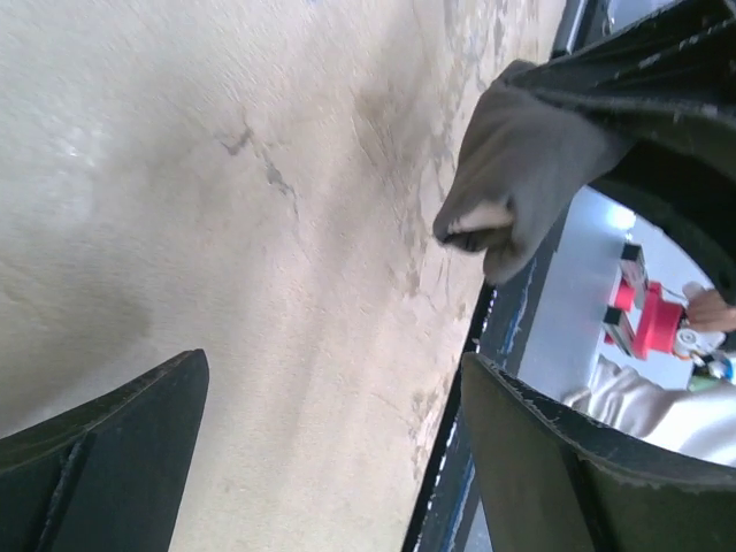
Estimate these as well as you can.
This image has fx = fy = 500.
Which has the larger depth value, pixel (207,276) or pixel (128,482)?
pixel (207,276)
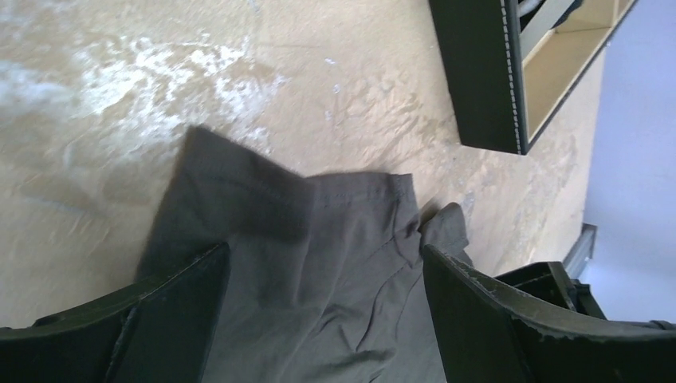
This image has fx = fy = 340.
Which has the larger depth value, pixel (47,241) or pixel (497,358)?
pixel (47,241)
